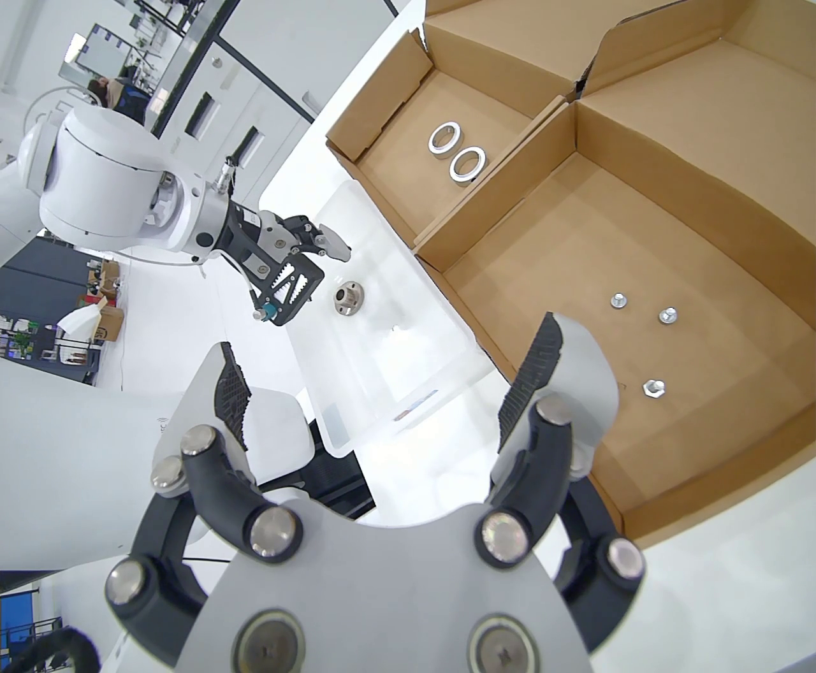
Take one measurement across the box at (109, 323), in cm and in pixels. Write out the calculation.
Actual span ≈ 42.6 cm
Endpoints: (105, 340), (114, 307)
Span in the image = √((114 − 105)² + (340 − 307)²) = 34 px
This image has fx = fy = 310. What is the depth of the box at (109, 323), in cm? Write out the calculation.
Depth = focal length × actual span ÷ span in the image = 310 × 42.6 ÷ 34 = 388.4 cm
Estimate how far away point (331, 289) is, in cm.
52.5
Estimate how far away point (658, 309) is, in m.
0.257
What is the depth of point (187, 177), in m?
0.270
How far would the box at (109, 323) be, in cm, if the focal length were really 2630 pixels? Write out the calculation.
Depth = focal length × actual span ÷ span in the image = 2630 × 42.6 ÷ 34 = 3295.2 cm
